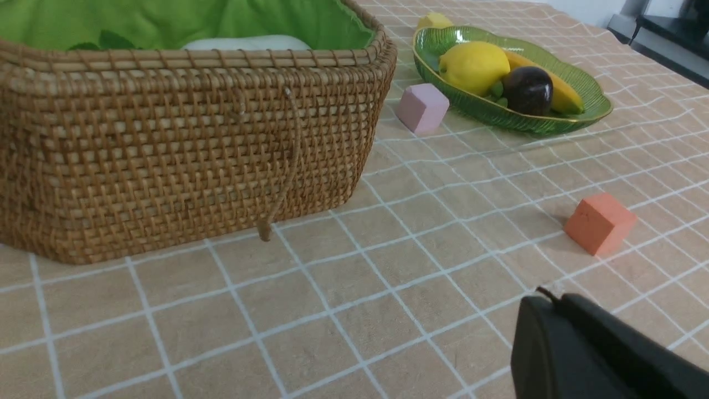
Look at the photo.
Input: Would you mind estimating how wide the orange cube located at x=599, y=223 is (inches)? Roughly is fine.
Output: Something like 2 in.
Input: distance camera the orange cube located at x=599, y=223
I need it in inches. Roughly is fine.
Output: The depth is 16 in.
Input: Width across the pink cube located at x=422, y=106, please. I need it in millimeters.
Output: 48 mm or so.
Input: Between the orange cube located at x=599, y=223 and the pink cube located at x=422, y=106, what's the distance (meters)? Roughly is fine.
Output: Straight line: 0.19 m.
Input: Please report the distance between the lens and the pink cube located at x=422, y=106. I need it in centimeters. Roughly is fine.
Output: 49 cm, roughly.
